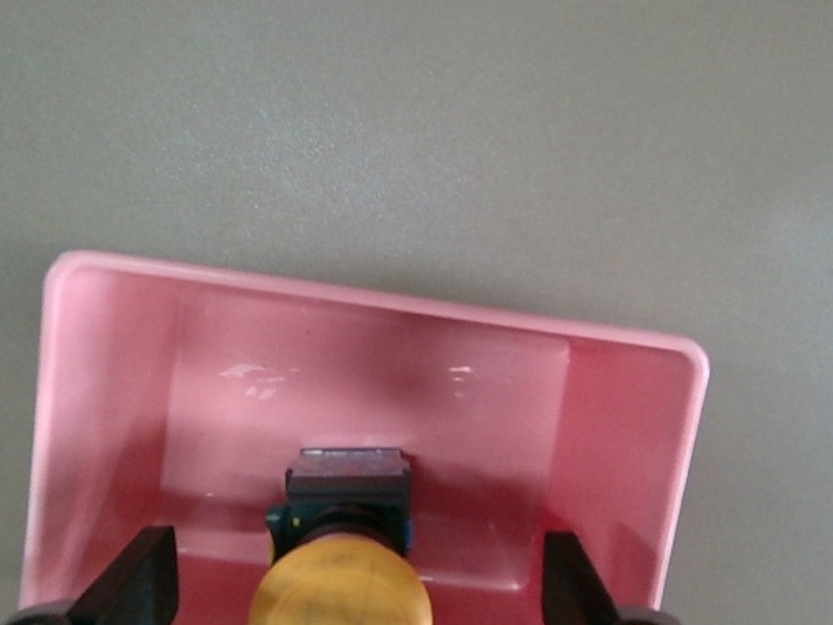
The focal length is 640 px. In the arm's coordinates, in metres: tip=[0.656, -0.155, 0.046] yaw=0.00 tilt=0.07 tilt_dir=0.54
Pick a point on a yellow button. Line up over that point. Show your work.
Yellow button: pixel (340, 610)
Spot straight below the gripper: (366, 548)
Offset right in the picture ≈ -0.006 m
Offset up in the picture ≈ 0.002 m
Picture right, in the arm's axes = (cos(yaw), sin(yaw)) = (cos(0.00), sin(0.00)) = (1.000, 0.000)
Picture up, in the arm's axes = (-sin(yaw), cos(yaw)) = (0.000, 1.000)
Move = offset right * picture right + offset up * picture up = -0.006 * (1.000, 0.000) + 0.002 * (0.000, 1.000) = (-0.006, 0.002) m
Target = tip + move = (0.656, -0.155) + (-0.006, 0.002) = (0.650, -0.153) m
Length of the move = sqrt((-0.006)^2 + 0.002^2) = 0.006 m
Already lined up (within 0.02 m)? 0.006 < 0.02, so yes
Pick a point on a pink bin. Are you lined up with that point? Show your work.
Pink bin: pixel (190, 378)
Spot straight below the gripper: (366, 548)
Offset right in the picture ≈ -0.055 m
Offset up in the picture ≈ 0.038 m
Picture right, in the arm's axes = (cos(yaw), sin(yaw)) = (cos(0.00), sin(0.00)) = (1.000, 0.000)
Picture up, in the arm's axes = (-sin(yaw), cos(yaw)) = (0.000, 1.000)
Move = offset right * picture right + offset up * picture up = -0.055 * (1.000, 0.000) + 0.038 * (0.000, 1.000) = (-0.055, 0.038) m
Target = tip + move = (0.656, -0.155) + (-0.055, 0.038) = (0.601, -0.117) m
Length of the move = sqrt((-0.055)^2 + 0.038^2) = 0.067 m
Lined up (within 0.02 m)? 0.067 >= 0.02, so no
